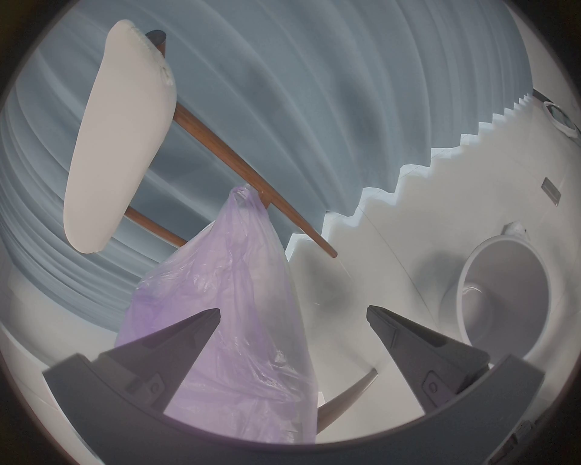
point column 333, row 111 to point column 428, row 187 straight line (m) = 0.484
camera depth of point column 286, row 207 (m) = 0.335
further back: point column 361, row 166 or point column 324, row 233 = point column 324, row 233
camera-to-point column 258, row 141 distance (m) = 0.372
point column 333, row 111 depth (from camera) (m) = 0.367
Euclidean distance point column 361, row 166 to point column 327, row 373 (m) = 0.693
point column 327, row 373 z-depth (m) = 0.377
